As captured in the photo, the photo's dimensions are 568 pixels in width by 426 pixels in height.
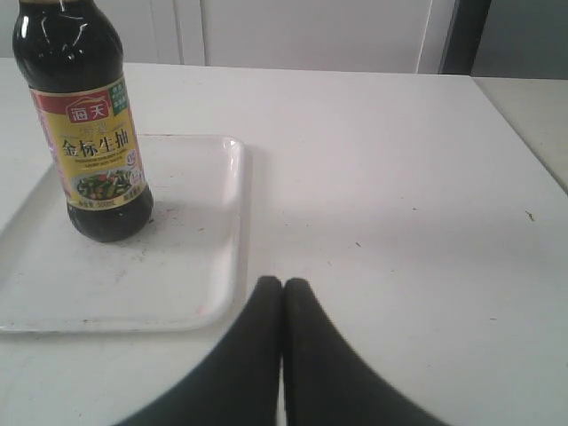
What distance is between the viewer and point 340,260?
0.36 metres

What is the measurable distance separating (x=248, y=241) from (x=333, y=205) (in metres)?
0.09

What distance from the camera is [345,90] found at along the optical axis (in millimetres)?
650

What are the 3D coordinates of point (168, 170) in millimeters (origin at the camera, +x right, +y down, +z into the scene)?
(-119, -24, 456)

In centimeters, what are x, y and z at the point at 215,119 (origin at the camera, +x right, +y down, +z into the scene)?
(-8.7, -9.6, 56.2)

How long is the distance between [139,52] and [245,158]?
849mm

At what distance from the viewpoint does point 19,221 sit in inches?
14.93

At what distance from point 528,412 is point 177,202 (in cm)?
31.2

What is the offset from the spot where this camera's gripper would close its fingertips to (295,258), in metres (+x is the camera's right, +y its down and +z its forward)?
(0.011, 0.021, 0.238)

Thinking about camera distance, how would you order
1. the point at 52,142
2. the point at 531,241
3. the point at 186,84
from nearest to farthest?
the point at 52,142 < the point at 531,241 < the point at 186,84

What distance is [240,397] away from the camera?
6.5 cm

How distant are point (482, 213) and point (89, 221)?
1.133 feet

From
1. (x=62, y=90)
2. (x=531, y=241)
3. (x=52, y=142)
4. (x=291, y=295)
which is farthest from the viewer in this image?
(x=531, y=241)

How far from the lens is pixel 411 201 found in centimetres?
42.6

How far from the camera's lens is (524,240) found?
38.3 centimetres

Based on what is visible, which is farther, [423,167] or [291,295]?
[423,167]

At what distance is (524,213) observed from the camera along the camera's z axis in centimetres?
41.3

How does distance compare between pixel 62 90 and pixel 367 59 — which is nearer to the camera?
pixel 62 90

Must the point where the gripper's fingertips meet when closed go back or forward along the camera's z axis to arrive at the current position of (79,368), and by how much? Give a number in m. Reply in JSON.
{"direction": "forward", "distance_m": 0.156}

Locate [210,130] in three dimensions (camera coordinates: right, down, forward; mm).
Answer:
(-88, -78, 537)

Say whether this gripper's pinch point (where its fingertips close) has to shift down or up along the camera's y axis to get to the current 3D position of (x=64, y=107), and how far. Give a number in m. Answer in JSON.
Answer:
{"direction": "up", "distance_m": 0.088}

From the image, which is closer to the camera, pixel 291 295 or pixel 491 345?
pixel 291 295

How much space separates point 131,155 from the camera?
1.109 ft

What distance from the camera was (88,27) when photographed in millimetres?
279

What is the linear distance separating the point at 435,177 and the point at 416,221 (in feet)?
0.27

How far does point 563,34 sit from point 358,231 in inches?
37.34

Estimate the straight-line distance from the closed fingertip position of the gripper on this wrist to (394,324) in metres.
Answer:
0.21
